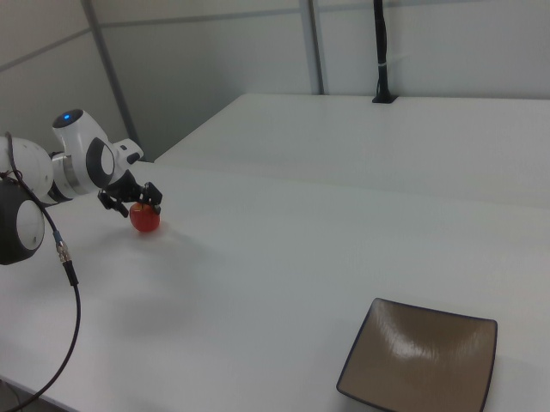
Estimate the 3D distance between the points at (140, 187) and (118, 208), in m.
0.104
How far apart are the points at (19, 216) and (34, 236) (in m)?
0.037
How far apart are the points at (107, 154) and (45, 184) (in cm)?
26.5
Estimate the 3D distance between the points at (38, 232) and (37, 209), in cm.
3.4
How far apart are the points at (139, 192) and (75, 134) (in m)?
0.247
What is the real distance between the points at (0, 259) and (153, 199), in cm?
60.7
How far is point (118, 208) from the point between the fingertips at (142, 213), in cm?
6.3
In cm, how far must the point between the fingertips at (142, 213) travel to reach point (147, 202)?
7.4
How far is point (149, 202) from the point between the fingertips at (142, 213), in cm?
7.4
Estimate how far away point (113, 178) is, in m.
1.198
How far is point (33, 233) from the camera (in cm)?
70.6
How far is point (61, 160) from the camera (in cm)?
106.7
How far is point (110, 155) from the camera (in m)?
1.122
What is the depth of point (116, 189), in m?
1.231
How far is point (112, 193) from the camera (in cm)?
124.3
